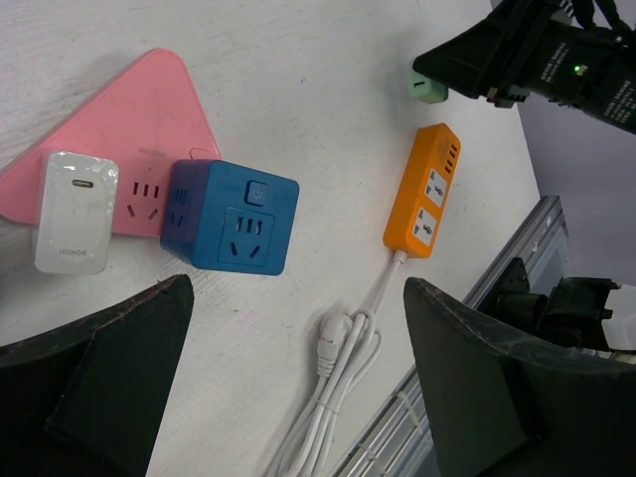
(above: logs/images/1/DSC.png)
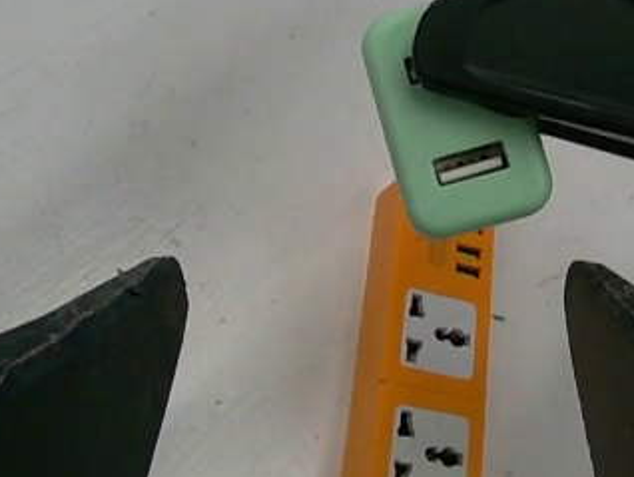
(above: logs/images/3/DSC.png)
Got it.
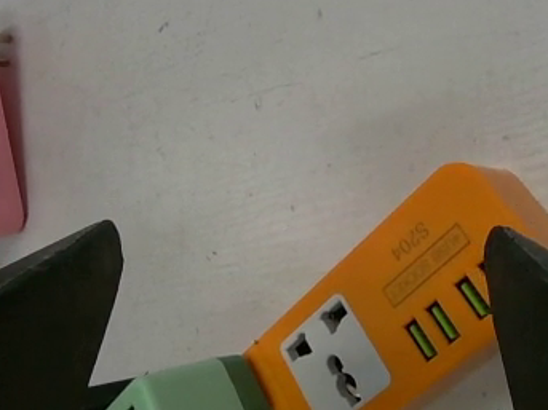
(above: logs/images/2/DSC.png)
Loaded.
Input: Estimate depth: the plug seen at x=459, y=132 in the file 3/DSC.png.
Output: 12.8 cm
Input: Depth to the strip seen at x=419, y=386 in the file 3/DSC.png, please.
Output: 32.0 cm
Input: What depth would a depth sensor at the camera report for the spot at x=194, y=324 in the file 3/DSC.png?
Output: 33.1 cm
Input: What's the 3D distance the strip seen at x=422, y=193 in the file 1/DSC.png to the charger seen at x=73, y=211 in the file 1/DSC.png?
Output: 34.2 cm
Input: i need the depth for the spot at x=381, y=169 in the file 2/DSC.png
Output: 23.2 cm
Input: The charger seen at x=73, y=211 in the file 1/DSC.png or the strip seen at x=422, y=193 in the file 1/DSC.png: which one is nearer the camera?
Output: the charger
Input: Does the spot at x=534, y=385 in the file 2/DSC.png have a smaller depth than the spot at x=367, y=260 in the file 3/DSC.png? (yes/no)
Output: yes
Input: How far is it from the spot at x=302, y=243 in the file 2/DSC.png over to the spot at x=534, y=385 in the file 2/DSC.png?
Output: 14.9 cm
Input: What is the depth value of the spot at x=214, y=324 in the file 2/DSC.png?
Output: 28.6 cm
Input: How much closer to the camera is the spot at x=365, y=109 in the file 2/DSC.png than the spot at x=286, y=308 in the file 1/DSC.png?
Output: 11.5 cm
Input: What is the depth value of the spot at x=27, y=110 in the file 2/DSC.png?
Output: 39.1 cm
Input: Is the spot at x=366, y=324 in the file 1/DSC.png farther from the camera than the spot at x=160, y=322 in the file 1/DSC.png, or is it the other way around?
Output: the spot at x=366, y=324 in the file 1/DSC.png
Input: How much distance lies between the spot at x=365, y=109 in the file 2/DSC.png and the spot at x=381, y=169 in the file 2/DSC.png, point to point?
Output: 2.5 cm
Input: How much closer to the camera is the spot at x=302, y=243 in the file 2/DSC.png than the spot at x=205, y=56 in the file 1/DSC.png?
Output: 4.8 cm
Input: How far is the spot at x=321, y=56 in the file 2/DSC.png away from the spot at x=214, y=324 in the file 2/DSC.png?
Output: 12.7 cm
